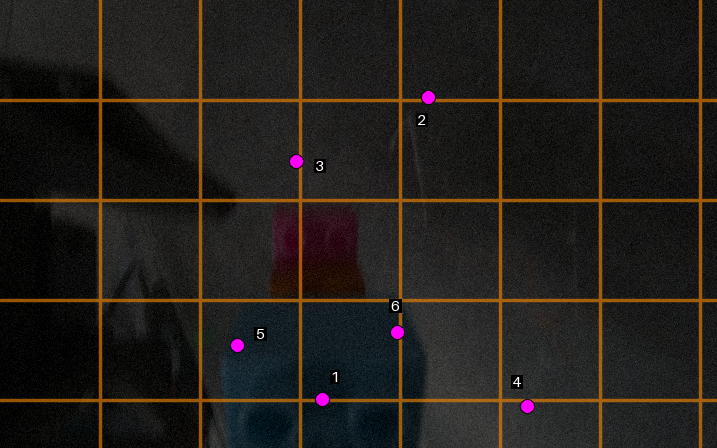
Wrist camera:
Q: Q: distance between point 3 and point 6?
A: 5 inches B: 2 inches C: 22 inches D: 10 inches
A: D
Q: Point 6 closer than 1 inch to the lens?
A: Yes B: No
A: B
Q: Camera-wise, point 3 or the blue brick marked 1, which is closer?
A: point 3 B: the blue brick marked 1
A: B
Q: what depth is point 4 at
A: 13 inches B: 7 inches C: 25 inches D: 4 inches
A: B
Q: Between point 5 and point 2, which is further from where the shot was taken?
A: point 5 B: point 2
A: B
